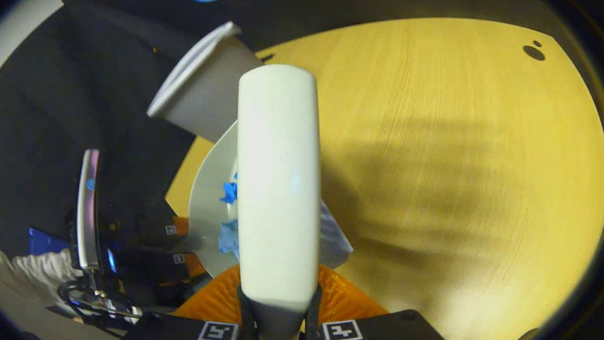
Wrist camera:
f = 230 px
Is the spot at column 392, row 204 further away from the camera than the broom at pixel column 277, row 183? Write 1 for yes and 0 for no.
1
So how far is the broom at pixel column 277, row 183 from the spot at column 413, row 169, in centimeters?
22.7 cm
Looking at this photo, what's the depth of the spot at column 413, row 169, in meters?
0.259 m
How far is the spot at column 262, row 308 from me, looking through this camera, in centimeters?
8.8 cm
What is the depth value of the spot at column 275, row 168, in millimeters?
89 mm
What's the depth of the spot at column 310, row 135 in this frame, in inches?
3.6 in
